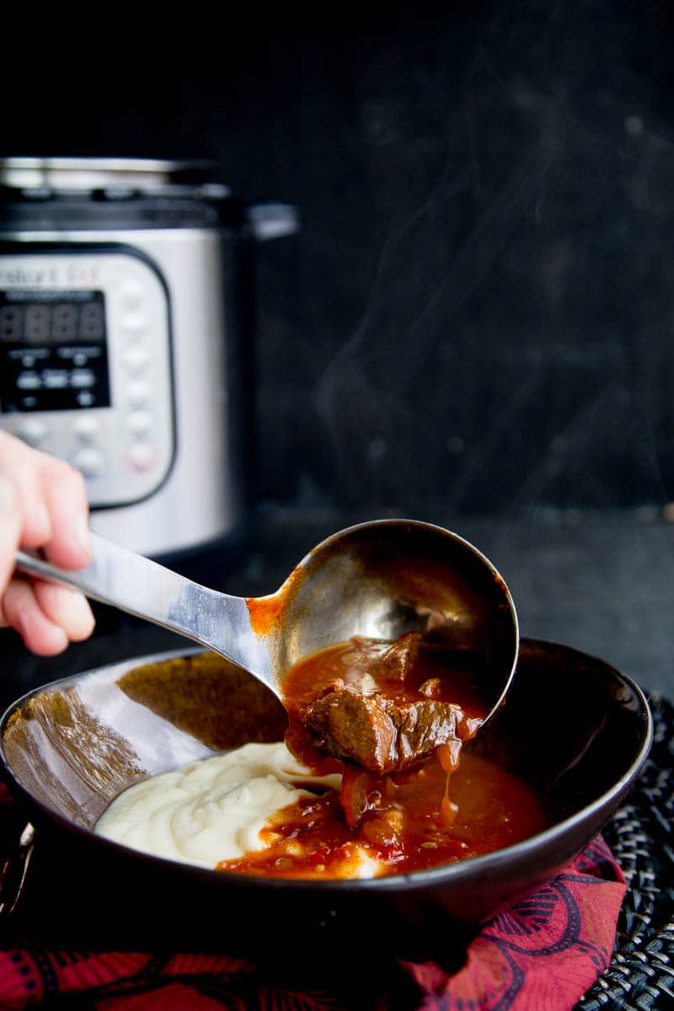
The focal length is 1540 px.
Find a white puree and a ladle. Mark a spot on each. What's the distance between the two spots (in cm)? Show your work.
White puree: at (216, 808), depth ~ 55.2 cm
Ladle: at (323, 601), depth ~ 60.7 cm
Offset across the image ~ 8.0 cm
Depth offset = 60.7 - 55.2 = 5.5 cm
Straight-line distance = sqrt(offset across the image**2 + depth offset**2) = sqrt(8.0**2 + 5.5**2) = 9.7 cm
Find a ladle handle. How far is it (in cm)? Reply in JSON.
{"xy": [158, 600], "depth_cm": 53.2}
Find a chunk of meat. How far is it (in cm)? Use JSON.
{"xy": [379, 727], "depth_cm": 53.8}
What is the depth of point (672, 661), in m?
0.769
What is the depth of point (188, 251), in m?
0.778
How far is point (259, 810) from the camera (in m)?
0.553
